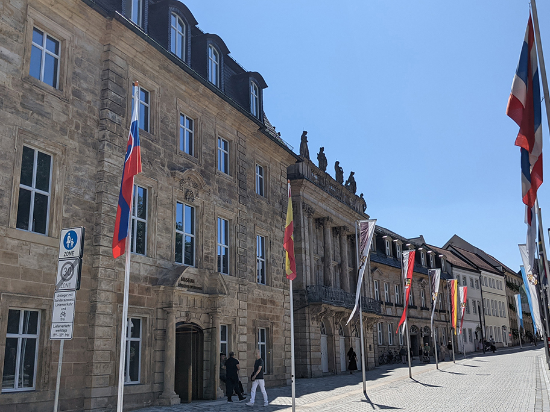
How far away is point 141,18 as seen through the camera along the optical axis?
1794cm

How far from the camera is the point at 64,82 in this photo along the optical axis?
1471 centimetres

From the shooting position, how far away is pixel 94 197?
15.1 m

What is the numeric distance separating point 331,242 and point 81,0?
1063 inches

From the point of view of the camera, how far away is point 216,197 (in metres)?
21.0

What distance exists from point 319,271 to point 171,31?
21.7m

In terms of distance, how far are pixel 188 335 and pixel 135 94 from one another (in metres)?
10.2

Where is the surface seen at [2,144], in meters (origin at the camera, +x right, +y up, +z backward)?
(-6.29, 1.41, -12.54)

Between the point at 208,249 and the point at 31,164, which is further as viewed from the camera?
the point at 208,249

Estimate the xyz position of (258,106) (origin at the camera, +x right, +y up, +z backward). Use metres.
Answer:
(-0.79, 4.70, -26.26)

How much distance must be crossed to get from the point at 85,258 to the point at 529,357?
44015mm

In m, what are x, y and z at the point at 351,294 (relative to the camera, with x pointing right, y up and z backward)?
(5.29, -6.19, -38.79)

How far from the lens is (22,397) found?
12.1m

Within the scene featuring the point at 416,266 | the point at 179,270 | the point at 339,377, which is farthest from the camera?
the point at 416,266

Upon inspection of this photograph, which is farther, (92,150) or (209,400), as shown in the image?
(209,400)

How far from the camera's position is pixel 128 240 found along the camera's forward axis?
10793 mm

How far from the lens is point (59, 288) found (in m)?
8.73

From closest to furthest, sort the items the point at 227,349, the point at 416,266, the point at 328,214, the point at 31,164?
the point at 31,164 → the point at 227,349 → the point at 328,214 → the point at 416,266

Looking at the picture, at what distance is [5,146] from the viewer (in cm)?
1260

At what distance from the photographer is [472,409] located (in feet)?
50.6

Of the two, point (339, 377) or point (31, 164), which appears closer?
point (31, 164)

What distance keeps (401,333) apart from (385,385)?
29305mm

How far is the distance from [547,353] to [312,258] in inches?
622
